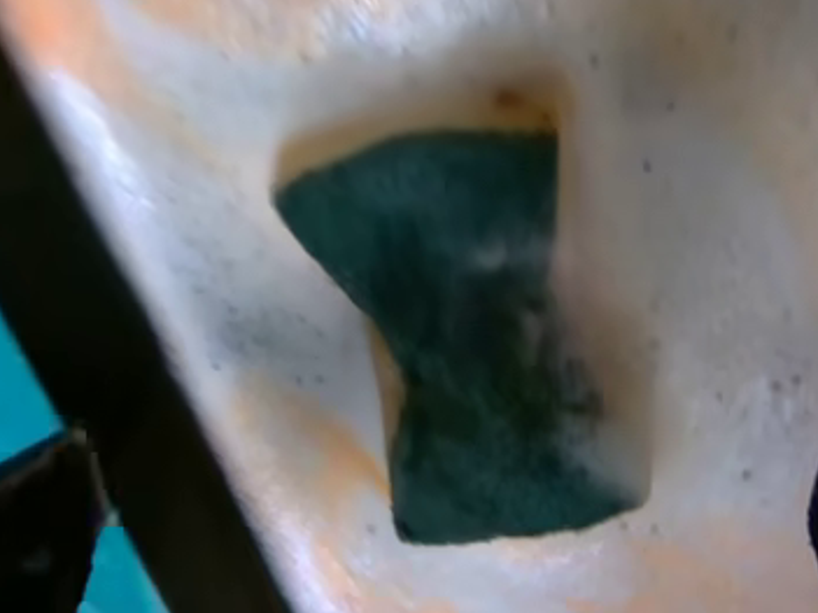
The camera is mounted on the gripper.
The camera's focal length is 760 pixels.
1. How far is the sponge at 471,341 from the end effector fingertips? (in inches) A rough figure will do. Leave out the unit.
2
